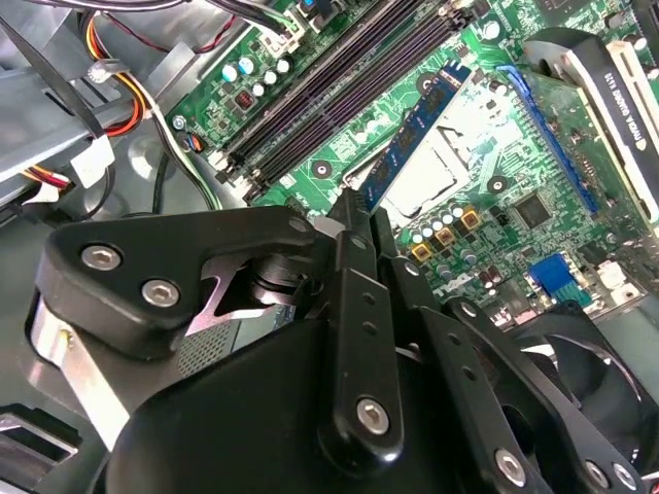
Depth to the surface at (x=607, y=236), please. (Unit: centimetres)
Estimated at 25.8 centimetres.
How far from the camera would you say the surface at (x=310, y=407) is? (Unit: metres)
Its depth is about 0.070 metres.
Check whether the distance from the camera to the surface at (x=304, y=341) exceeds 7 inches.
no
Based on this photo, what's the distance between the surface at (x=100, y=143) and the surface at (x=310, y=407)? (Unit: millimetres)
Roughly 154 millimetres.
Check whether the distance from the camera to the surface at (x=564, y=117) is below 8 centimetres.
no
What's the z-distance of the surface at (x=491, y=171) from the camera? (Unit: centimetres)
Estimated at 23.9 centimetres.
